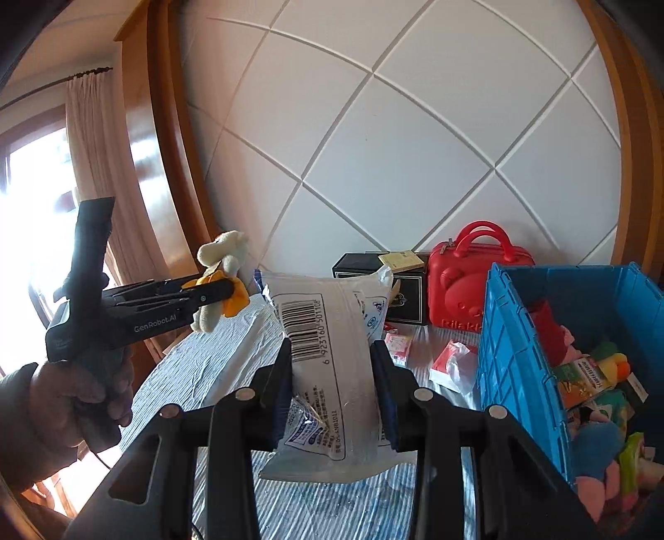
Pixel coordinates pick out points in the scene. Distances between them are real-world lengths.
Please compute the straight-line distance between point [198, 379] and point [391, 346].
~23 inches
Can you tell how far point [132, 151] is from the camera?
~33 inches
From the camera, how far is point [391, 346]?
~24 inches
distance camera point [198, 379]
~27 inches
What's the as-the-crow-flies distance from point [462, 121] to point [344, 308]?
~26 inches
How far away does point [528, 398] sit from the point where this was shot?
~7 inches
